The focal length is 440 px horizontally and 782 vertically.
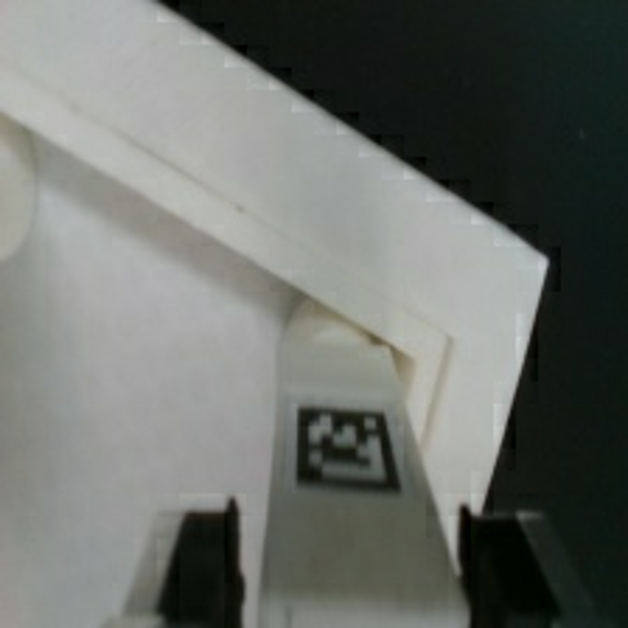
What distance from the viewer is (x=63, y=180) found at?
143 millimetres

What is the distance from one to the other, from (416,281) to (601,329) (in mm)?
81

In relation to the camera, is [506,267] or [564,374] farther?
[564,374]

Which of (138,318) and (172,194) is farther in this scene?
(138,318)

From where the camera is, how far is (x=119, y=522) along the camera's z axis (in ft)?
0.533

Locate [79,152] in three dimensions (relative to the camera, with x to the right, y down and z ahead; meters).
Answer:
(-0.062, -0.023, 0.115)

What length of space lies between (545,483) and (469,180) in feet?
0.237

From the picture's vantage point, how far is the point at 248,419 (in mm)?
158

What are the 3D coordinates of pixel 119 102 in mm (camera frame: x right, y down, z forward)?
(-51, -30, 113)

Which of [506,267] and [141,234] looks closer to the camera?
[506,267]

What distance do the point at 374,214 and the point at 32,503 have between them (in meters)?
0.136

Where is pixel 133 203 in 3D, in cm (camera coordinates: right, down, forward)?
(-6.0, -1.9, 14.5)

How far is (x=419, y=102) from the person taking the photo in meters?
0.143

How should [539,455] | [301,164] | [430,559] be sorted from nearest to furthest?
[430,559] < [301,164] < [539,455]

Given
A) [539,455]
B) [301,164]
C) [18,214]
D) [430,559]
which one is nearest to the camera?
[430,559]

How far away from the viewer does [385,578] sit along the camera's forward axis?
67 mm

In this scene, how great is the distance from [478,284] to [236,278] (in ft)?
0.251

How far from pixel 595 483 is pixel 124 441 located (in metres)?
0.174

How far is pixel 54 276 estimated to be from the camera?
147 mm

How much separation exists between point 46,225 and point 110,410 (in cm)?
4.0

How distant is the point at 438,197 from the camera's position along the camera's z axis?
4.70 inches

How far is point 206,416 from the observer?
0.516 ft

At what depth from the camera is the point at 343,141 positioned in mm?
116
